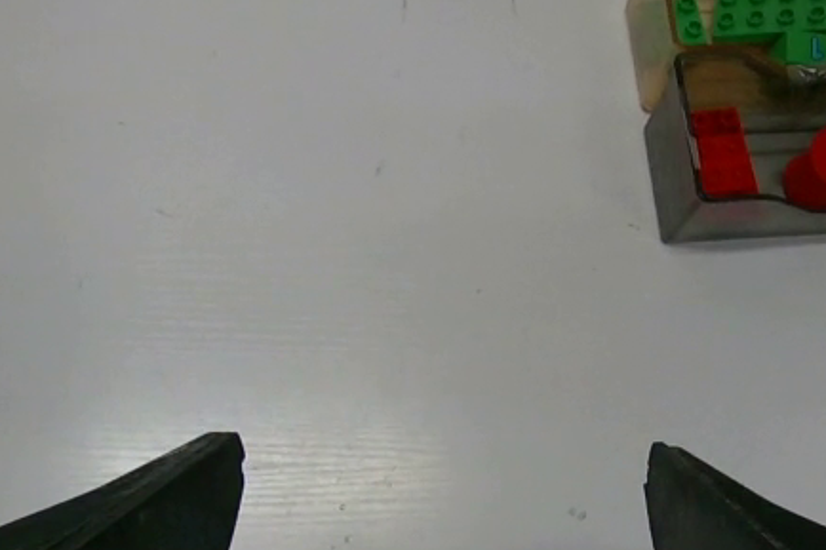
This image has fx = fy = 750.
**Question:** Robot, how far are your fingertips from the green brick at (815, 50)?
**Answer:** around 377mm

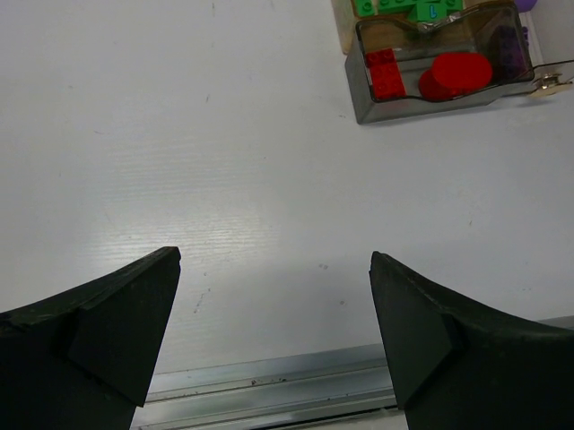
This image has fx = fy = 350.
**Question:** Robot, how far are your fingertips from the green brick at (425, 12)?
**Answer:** around 344mm

